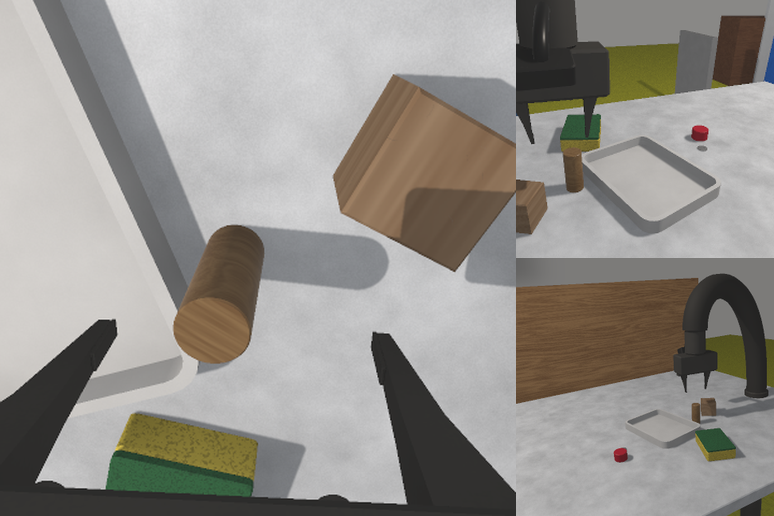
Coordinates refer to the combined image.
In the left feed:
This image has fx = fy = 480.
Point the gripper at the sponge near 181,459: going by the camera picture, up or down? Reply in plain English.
That's a move down.
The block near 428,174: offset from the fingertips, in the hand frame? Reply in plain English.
Go 6 cm to the right, 3 cm up and 5 cm forward.
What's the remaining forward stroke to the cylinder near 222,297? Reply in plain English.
4 cm along the approach axis.
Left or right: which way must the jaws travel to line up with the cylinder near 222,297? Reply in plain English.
I'd say left.
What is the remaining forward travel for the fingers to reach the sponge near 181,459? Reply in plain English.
Still 8 cm.
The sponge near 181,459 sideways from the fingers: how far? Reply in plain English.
Maybe 4 cm to the left.
